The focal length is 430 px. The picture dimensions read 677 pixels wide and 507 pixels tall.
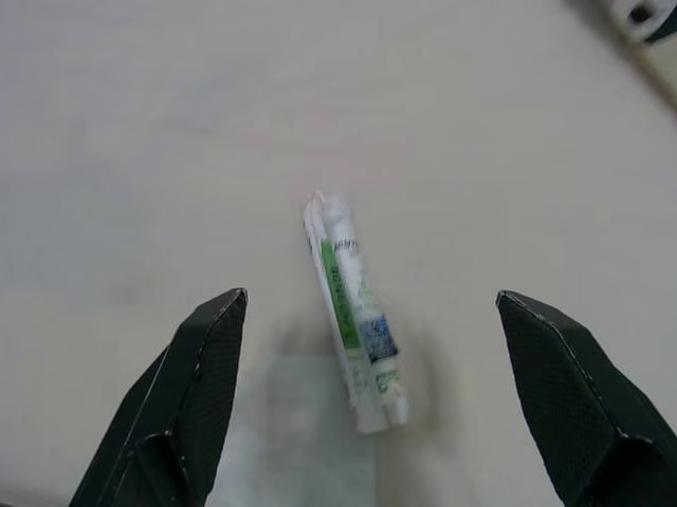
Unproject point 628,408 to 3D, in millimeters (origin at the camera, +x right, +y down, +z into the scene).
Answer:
(45, 25, 67)

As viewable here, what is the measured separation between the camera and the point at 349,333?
206 millimetres

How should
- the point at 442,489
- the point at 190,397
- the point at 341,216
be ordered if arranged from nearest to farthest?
the point at 190,397
the point at 442,489
the point at 341,216

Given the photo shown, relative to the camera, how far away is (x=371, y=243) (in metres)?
0.24

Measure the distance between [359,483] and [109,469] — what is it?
149 mm

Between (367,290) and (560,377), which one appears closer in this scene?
(560,377)

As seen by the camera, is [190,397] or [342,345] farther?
[342,345]

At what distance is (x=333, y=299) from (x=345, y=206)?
2.49 inches

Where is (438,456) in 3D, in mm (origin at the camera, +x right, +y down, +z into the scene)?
(43, 90, 185)

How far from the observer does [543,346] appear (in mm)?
86

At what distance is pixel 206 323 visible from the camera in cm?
8.4

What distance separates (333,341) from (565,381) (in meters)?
0.15

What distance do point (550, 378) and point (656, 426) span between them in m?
0.02

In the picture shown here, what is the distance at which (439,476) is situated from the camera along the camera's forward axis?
0.18 metres

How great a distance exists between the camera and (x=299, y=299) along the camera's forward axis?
22.7cm

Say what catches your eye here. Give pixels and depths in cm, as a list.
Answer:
- tube (359,318): 20.6 cm

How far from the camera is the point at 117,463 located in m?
0.06

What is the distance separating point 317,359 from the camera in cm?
21.1
